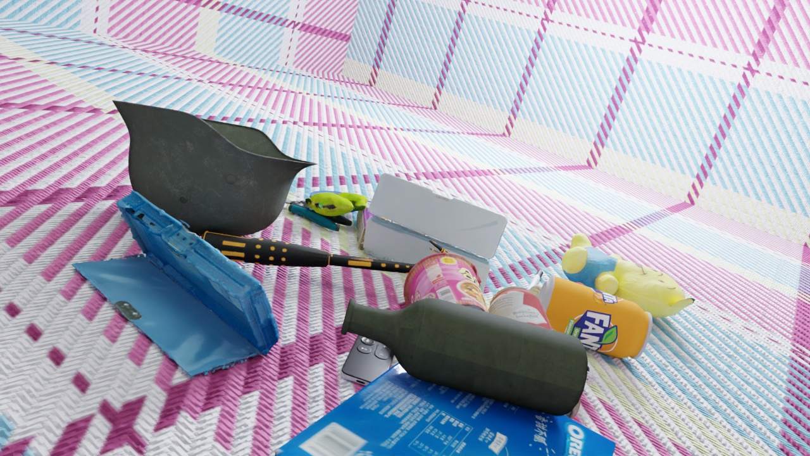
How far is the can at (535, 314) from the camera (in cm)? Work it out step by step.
Endpoints: (494, 294), (579, 406)
Real size ≈ 15.1 cm
Size in the image = √((579 - 494)² + (406 - 294)²) = 141 px
Focal length ≈ 580 px
Distance = focal length × real size / size in the image = 580 × 15.1 / 141 = 62.1 cm
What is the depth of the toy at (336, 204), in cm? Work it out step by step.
Endpoints: (305, 202), (367, 202)
Real size ≈ 10.3 cm
Size in the image = 367 - 305 = 62 px
Distance = focal length × real size / size in the image = 580 × 10.3 / 62 = 96.4 cm
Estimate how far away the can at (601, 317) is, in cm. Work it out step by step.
Endpoints: (537, 296), (650, 335)
Real size ≈ 16.2 cm
Size in the image = √((650 - 537)² + (335 - 296)²) = 120 px
Distance = focal length × real size / size in the image = 580 × 16.2 / 120 = 78.3 cm
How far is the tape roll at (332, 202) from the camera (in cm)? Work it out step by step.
Endpoints: (305, 201), (353, 205)
Real size ≈ 8.7 cm
Size in the image = √((353 - 305)² + (205 - 201)²) = 48 px
Distance = focal length × real size / size in the image = 580 × 8.7 / 48 = 105.1 cm
